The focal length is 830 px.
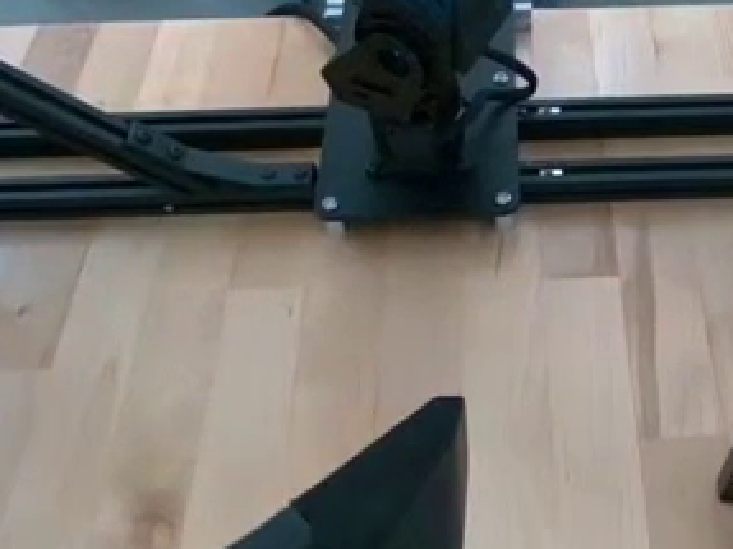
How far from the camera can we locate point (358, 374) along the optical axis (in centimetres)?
47.6

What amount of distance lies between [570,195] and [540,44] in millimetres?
153

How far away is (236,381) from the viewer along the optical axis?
1.597ft

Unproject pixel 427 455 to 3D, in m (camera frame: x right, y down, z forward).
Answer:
(0.006, 0.018, 0.083)

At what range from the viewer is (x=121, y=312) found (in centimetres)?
52.9

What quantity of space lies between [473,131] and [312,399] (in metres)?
0.196

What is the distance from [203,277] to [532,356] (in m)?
0.209

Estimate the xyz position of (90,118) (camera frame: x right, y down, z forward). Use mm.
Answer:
(-155, -90, 517)

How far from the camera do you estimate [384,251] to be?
0.522 meters

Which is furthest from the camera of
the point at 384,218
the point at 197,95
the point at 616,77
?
the point at 197,95

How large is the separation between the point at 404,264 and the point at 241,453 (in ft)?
0.476

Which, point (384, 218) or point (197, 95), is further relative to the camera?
point (197, 95)

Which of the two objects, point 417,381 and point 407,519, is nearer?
point 407,519

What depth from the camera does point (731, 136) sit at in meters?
0.526

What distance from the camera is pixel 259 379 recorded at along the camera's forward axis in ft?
1.592

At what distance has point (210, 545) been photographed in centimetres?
43.5

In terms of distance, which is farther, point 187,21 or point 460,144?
point 187,21

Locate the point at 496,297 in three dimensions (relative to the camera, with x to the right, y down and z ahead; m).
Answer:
(0.078, 0.014, 0.488)

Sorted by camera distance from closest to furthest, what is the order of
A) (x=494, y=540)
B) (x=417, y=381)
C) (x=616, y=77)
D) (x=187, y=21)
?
(x=494, y=540) < (x=417, y=381) < (x=616, y=77) < (x=187, y=21)

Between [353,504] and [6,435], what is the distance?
1.529 ft

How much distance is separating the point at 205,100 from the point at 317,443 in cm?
28.5

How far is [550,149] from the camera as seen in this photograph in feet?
1.778

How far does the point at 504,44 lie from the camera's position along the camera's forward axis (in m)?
0.601
